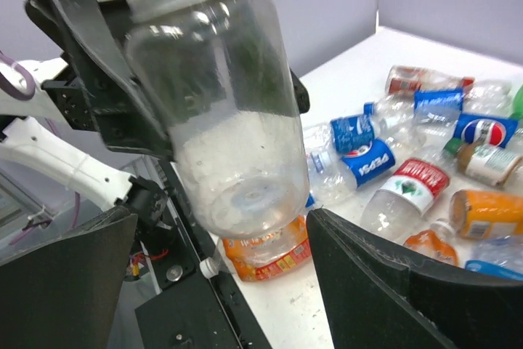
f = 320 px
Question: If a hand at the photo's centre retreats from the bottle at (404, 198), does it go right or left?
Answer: left

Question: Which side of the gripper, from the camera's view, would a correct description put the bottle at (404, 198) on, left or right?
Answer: right

